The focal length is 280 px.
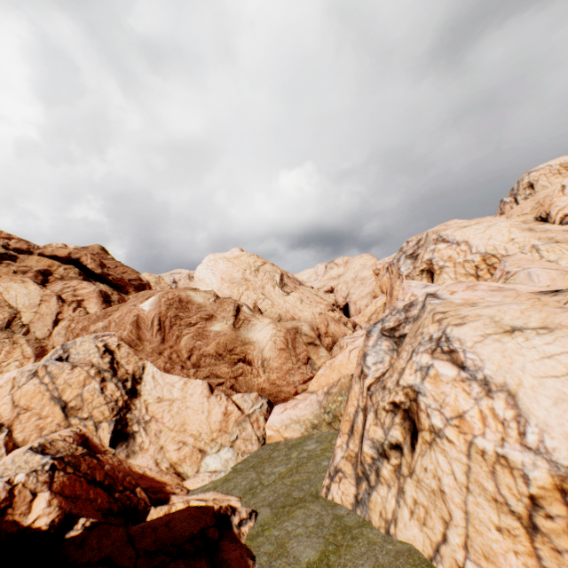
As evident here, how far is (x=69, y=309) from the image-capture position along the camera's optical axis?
3170 centimetres

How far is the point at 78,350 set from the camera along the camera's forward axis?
22219mm

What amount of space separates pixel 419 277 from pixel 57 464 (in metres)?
33.1

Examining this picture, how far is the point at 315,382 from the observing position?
25.4 metres

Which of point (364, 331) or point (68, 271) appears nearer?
point (364, 331)

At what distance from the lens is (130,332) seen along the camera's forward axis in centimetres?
2397

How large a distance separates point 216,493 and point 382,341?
11197mm

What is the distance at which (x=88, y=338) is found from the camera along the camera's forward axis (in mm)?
22859

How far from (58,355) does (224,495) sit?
1704 cm

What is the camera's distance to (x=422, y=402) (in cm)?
859

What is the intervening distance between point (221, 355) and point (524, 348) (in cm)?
2090

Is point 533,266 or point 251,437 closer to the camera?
point 251,437

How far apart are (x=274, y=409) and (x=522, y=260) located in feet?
79.6

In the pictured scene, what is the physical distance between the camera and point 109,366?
70.9ft

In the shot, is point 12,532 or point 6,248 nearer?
point 12,532

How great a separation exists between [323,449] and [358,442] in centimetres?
675

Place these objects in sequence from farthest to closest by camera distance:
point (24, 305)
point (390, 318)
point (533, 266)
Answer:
1. point (24, 305)
2. point (533, 266)
3. point (390, 318)

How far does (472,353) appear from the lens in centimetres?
793

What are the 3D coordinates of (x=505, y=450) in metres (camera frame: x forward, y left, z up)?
(6.50, -5.07, -3.81)

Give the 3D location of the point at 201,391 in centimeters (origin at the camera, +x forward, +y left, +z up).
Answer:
(2253, 658, -855)

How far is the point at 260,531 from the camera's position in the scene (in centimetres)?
1070

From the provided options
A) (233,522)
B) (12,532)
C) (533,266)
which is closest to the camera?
(12,532)

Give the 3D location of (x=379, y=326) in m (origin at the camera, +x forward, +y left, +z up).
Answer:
(13.63, -4.58, -2.02)
